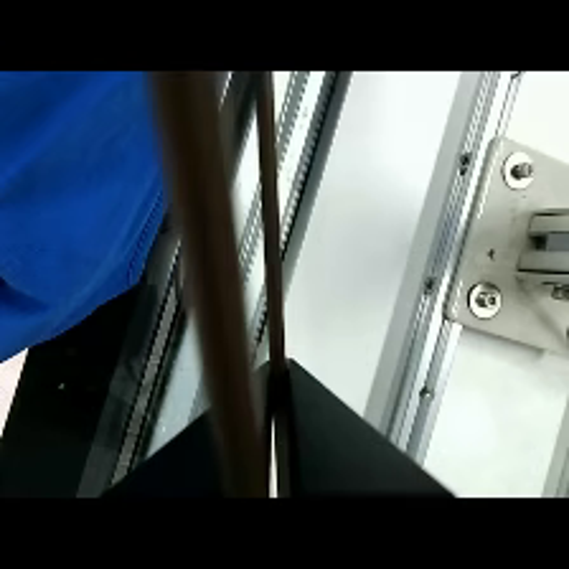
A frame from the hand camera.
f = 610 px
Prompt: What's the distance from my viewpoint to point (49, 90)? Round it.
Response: Roughly 26 centimetres from the viewpoint.

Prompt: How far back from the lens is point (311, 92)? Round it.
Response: Close to 30 centimetres.

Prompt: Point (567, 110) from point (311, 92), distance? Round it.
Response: approx 15 centimetres

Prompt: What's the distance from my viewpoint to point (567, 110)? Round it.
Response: 34 centimetres.

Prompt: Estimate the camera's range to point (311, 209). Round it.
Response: The depth is 30 centimetres.

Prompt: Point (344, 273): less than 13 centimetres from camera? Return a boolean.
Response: false

